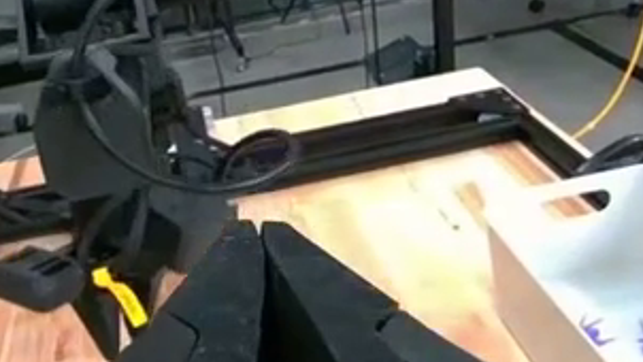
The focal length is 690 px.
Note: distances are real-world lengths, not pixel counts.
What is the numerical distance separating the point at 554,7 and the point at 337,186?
3.069 meters

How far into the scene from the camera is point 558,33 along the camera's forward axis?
320.5cm

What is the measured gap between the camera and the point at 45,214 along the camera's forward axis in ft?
2.126

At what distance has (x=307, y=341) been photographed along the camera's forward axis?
76 mm

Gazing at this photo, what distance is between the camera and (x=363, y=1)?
11.653 ft

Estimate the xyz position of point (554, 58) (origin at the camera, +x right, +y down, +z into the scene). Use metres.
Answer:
(0.928, -0.504, 2.963)

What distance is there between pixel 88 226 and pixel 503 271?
0.269 m

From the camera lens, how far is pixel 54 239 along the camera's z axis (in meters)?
0.645

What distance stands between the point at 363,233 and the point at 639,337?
0.217 meters

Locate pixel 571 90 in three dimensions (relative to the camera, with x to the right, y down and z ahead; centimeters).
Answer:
(90.1, -33.9, 270.0)

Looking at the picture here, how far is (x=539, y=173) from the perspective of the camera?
26.19 inches

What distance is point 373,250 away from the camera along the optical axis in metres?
0.592

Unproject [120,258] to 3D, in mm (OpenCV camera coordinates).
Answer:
(-126, 49, 420)

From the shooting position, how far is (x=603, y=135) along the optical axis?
2398 mm

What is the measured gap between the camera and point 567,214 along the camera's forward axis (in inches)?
20.73

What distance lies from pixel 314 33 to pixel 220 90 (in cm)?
73.9

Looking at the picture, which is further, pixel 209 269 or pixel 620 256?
pixel 620 256

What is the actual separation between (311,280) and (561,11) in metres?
3.587

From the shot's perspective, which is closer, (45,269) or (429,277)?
(45,269)

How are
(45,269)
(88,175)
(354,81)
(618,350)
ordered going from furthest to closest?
(354,81), (618,350), (45,269), (88,175)

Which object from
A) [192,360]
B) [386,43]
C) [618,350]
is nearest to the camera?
[192,360]

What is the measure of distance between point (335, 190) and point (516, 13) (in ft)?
9.962

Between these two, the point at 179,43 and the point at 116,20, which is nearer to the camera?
the point at 116,20
